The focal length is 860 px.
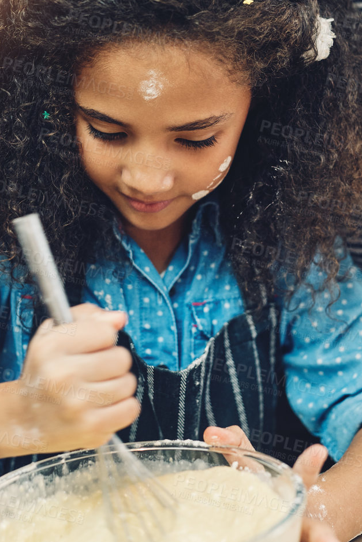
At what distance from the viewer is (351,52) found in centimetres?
104

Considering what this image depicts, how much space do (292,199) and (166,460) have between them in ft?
1.32

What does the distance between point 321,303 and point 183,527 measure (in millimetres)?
438

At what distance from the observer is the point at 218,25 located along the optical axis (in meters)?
0.85

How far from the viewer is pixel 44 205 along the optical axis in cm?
99

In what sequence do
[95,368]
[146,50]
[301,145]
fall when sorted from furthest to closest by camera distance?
[301,145]
[146,50]
[95,368]

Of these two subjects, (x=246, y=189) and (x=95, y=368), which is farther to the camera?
(x=246, y=189)

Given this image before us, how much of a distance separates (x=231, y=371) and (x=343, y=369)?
138 millimetres

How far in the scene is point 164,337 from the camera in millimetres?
1066

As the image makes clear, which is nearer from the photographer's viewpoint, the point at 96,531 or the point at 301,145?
the point at 96,531

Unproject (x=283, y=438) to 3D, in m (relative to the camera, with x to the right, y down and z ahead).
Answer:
(0.14, 0.23, 1.23)

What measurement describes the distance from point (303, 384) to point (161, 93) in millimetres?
446

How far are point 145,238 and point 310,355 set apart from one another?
253 mm

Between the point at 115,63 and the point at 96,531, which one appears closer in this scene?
the point at 96,531

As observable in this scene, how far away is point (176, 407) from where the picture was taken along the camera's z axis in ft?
3.46

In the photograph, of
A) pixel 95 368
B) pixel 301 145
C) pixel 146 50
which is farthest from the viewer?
pixel 301 145

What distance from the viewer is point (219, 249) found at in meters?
1.10

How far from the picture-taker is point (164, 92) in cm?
83

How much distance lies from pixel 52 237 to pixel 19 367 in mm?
175

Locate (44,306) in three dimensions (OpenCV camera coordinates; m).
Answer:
(-0.16, 0.04, 1.02)

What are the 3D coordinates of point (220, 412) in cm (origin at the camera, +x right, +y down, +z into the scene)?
(5, 18, 111)

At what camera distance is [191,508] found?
74 cm

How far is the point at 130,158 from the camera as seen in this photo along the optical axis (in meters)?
0.87
